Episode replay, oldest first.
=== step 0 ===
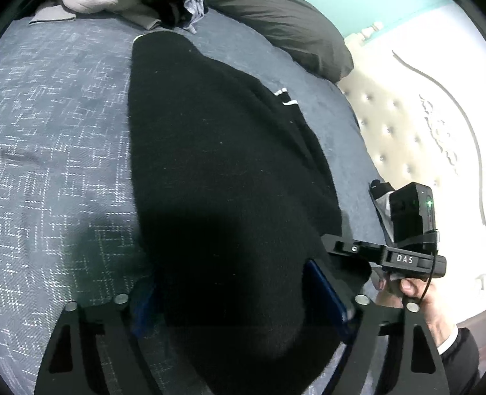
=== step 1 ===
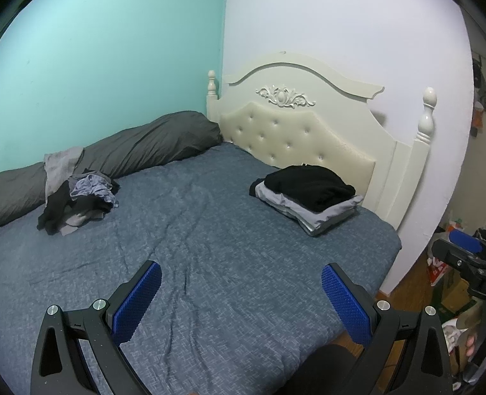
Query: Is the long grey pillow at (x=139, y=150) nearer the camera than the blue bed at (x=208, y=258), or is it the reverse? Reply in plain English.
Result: The long grey pillow at (x=139, y=150) and the blue bed at (x=208, y=258) differ in depth, and the closer of them is the blue bed.
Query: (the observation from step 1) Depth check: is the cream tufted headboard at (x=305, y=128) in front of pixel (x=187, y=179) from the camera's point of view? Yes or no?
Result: yes
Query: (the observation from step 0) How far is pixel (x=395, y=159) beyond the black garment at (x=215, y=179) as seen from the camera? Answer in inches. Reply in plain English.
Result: From the camera, pixel (x=395, y=159) is more distant than the black garment at (x=215, y=179) by 21in.
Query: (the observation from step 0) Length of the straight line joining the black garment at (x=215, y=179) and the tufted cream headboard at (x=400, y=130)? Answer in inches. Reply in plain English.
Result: Measured in 3D, the distance from the black garment at (x=215, y=179) to the tufted cream headboard at (x=400, y=130) is 35in.
